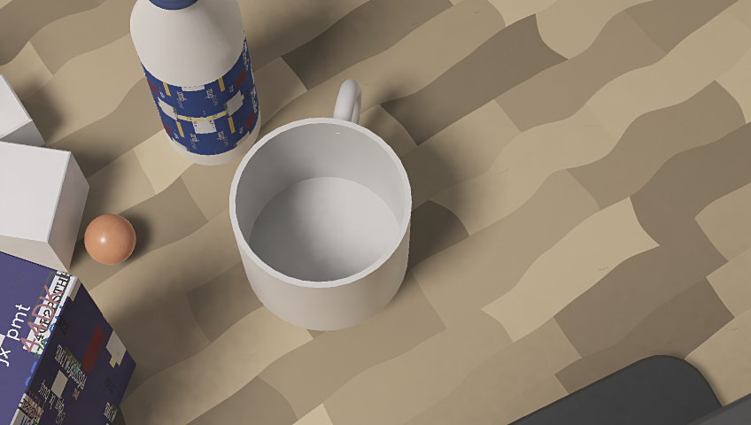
pixel <316, 251> ↔ the mug seen at <323, 219> distance (centimeters)	1.9
depth reading for the ball seen at <110, 239> (centimeters)	72.5
the ball seen at <110, 239>–pixel <200, 137> distance (centimeters)	7.2
distance from camera to pixel <85, 233> (centimeters)	73.4
the mug seen at <323, 219> distance to camera (centimeters)	75.2
point-to-point distance pixel <47, 263>–pixel <215, 59> (centimeters)	16.1
farther one between pixel <20, 283> and pixel <200, 137>	pixel <200, 137>
estimated depth of pixel <239, 53> (centimeters)	67.8
